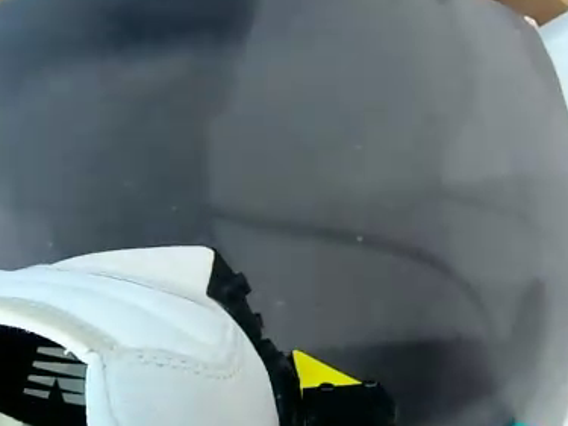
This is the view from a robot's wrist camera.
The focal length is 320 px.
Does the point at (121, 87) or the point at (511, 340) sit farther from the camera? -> the point at (511, 340)
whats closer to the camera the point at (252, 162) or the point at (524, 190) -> the point at (252, 162)
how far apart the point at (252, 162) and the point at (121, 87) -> 5.0 in
